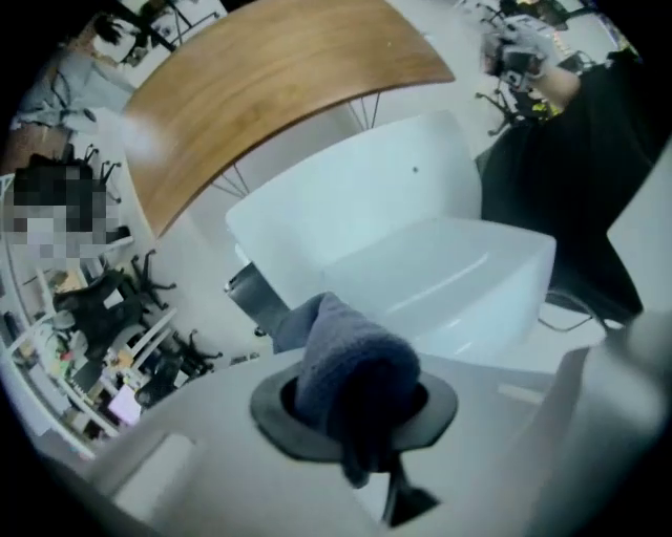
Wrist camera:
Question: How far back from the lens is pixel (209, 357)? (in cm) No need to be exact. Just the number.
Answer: 137

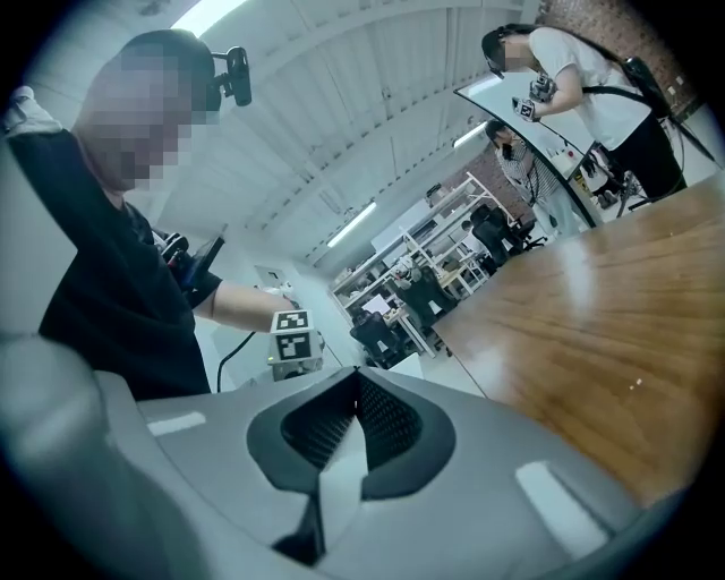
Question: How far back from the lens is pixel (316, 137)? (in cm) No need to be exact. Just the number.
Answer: 154

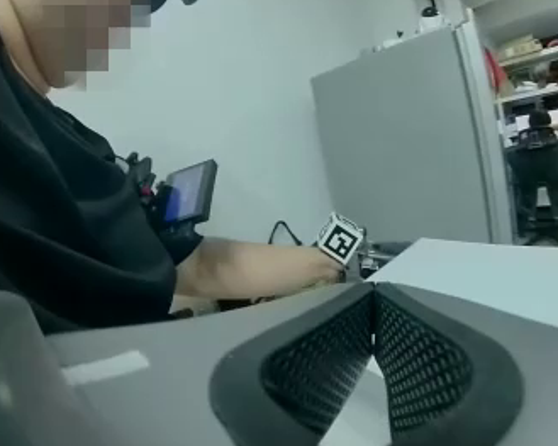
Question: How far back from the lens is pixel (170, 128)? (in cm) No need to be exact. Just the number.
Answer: 73

